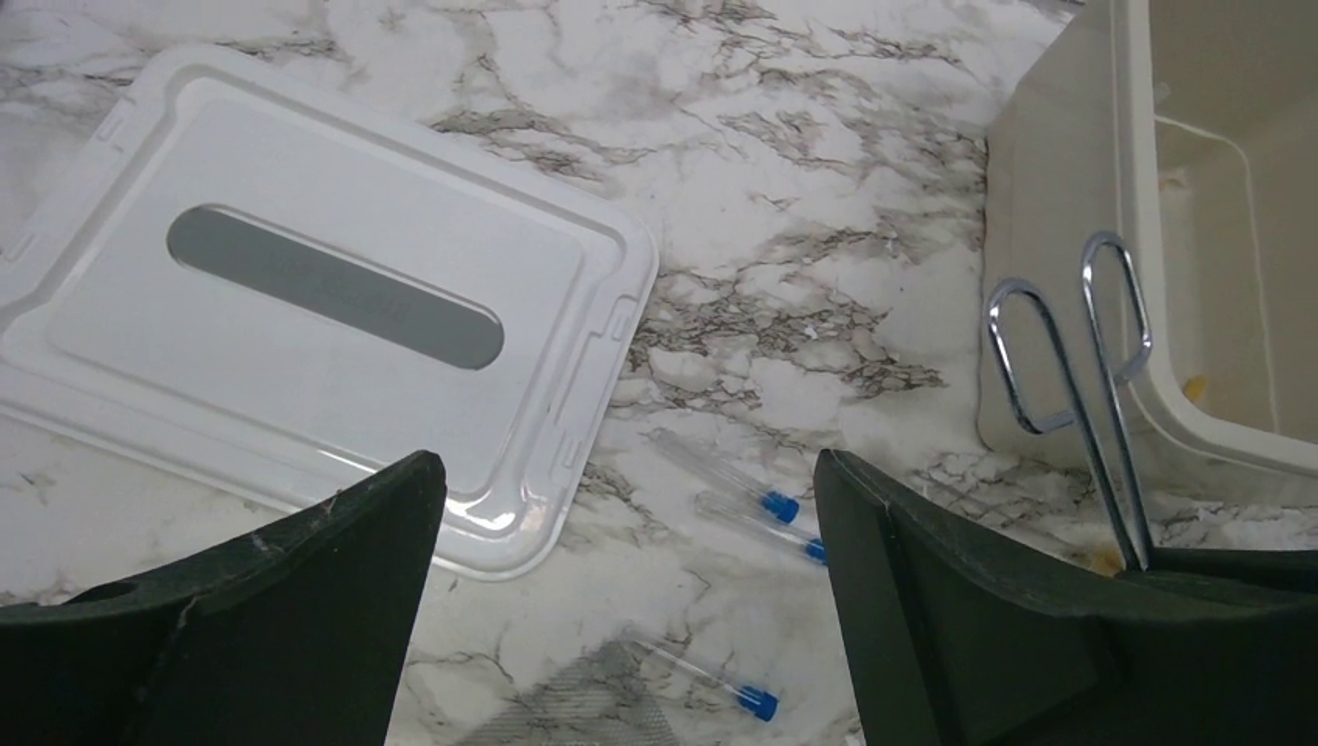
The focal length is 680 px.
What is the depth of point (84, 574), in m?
0.294
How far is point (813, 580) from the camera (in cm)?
36.1
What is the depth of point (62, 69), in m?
0.354
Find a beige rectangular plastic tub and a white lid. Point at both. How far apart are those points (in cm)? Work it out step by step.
Beige rectangular plastic tub: pixel (1118, 170), depth ≈ 30.3 cm
White lid: pixel (313, 296), depth ≈ 33.4 cm
Difference across the image ≈ 38.6 cm
Depth difference = 33.4 − 30.3 = 3.1 cm
Straight-line distance = √(difference across the image² + depth difference²) = √(38.6² + 3.1²) = 38.7 cm
